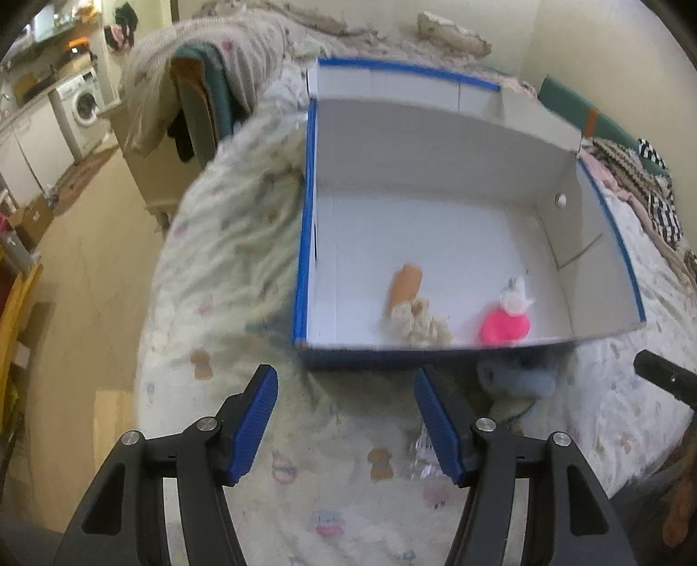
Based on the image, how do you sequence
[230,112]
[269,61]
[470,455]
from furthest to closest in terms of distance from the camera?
1. [269,61]
2. [230,112]
3. [470,455]

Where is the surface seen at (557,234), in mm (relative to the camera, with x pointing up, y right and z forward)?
(72, 293, 306)

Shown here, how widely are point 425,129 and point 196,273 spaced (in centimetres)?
28.9

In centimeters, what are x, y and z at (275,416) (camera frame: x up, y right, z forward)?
(-10.9, -6.0, 20.4)

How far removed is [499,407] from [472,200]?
0.264m

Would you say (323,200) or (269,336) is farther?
(323,200)

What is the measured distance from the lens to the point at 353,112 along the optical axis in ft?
0.771

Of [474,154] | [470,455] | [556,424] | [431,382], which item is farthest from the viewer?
[474,154]

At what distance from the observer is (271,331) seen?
0.240 meters

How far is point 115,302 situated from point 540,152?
3.984 feet

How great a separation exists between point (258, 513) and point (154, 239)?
1.101 m

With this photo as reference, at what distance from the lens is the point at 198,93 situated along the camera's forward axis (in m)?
0.358

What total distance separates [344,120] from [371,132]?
0.107ft

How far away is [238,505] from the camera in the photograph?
0.154m

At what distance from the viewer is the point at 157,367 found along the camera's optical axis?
20.7 centimetres

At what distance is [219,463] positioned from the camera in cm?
6.2

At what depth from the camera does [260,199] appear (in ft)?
1.103

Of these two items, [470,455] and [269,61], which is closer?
[470,455]

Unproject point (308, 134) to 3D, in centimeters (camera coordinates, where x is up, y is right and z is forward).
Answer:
(11.8, -3.1, 19.7)

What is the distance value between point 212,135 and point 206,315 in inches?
15.55

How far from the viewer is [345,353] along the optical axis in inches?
5.91

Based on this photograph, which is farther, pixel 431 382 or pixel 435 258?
pixel 435 258

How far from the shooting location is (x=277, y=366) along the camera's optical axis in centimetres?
22.6
